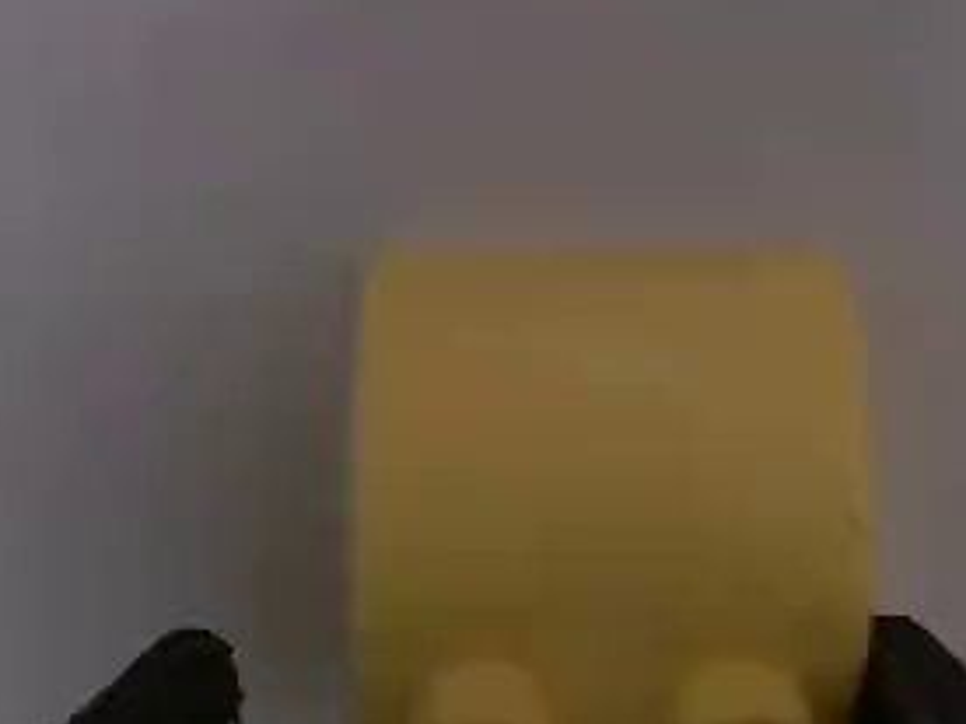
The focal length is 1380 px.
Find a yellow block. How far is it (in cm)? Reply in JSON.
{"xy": [614, 515], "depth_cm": 7.7}
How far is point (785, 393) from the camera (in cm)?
8.1
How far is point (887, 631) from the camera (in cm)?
8.7
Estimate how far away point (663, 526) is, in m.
0.078
